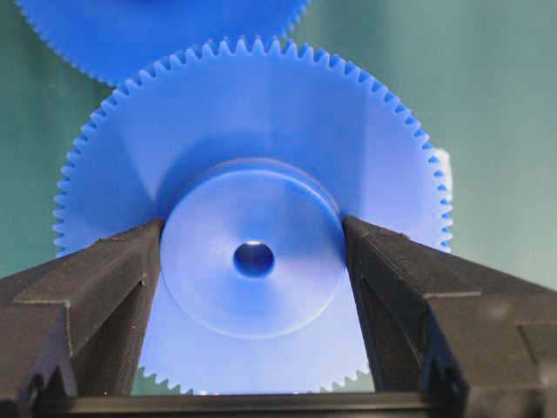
- The small gear at 252,218 and point 100,194: distance?
- around 1.8 inches
- Compute the depth of point 466,217 in camera coordinates.
- around 12.1 inches
- Which has the larger distance to the camera, point 446,54 or the small gear at 252,218?
- point 446,54
- Distance of point 345,245 relative to point 466,217?
- around 7.0 inches
- is point 345,245 behind point 531,28 depth-wise
Answer yes or no.
- no
- Point 98,47: more than 6 inches from the lens or not? Answer yes or no.
- yes
